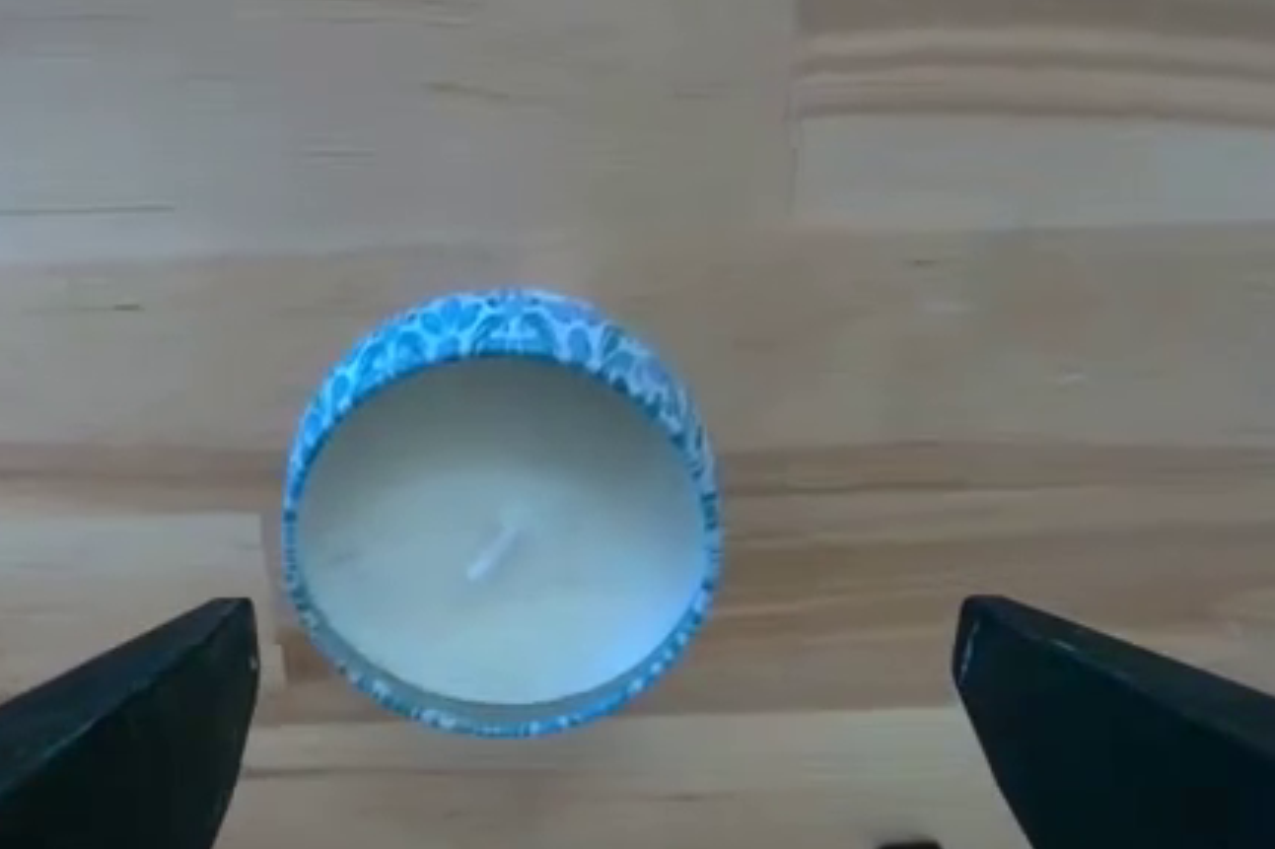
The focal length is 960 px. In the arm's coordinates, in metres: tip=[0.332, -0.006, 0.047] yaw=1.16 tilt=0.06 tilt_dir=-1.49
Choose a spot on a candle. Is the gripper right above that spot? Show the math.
Candle: pixel (495, 513)
Where the gripper would land: (621, 518)
Error right in the image: about -0.017 m
Error up in the image: about 0.000 m
Image right, in the arm's axes = (cos(yaw), sin(yaw)) = (cos(1.16), sin(1.16)) = (0.399, 0.917)
Image up, in the arm's axes = (-sin(yaw), cos(yaw)) = (-0.917, 0.399)
Move = error right * image right + error up * image up = -0.017 * (0.399, 0.917) + 0.000 * (-0.917, 0.399) = (-0.007, -0.016) m
Goal = tip + move = (0.332, -0.006) + (-0.007, -0.016) = (0.325, -0.022) m
Length of the move = sqrt((-0.007)^2 + (-0.016)^2) = 0.017 m
Lined up (within 0.02 m)? 0.017 < 0.02, so yes
